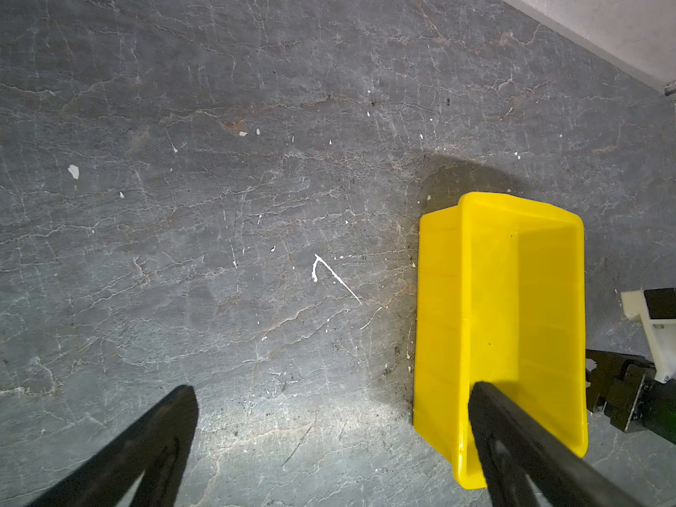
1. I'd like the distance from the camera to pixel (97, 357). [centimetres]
21 centimetres from the camera.
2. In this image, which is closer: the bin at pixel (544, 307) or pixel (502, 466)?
Pixel (502, 466) sits closer.
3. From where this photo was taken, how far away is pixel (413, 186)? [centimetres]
The camera is 32 centimetres from pixel (413, 186).
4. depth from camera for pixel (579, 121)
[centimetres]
I'd estimate 45 centimetres.
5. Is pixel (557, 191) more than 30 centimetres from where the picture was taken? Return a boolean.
true
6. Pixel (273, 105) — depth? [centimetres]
Around 27 centimetres.
